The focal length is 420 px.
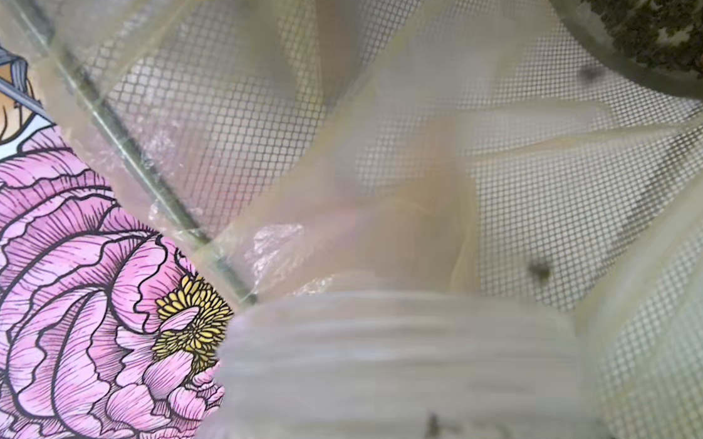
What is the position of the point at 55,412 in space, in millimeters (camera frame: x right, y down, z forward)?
(-204, 126, 328)

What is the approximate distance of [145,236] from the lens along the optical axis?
12.52 inches

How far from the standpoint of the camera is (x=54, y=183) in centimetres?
27.0

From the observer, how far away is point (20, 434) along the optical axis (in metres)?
0.320

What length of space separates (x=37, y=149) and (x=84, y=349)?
137 mm

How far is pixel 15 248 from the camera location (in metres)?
0.272

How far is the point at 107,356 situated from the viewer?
1.104ft

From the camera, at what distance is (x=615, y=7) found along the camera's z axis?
0.233m

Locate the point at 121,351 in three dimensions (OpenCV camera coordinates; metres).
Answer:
(-0.168, 0.091, 0.341)

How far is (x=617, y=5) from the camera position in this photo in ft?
0.760

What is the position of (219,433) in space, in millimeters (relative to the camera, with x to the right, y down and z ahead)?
(-20, 32, 72)

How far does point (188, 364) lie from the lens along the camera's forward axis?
15.30 inches

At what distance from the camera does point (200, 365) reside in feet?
1.309
